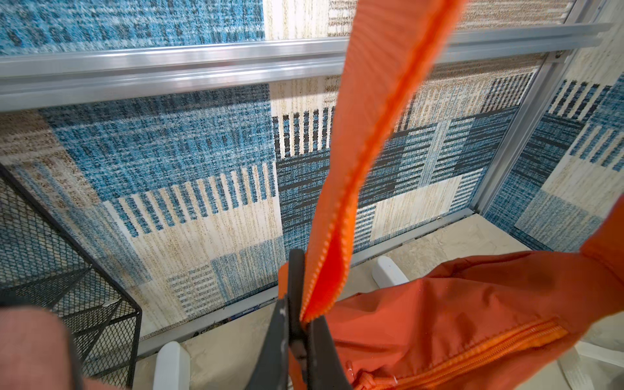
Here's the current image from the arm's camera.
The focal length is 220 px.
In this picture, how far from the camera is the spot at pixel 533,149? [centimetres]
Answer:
48.6 cm
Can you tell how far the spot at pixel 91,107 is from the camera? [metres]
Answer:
0.198 m
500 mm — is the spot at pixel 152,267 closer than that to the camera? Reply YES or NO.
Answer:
YES
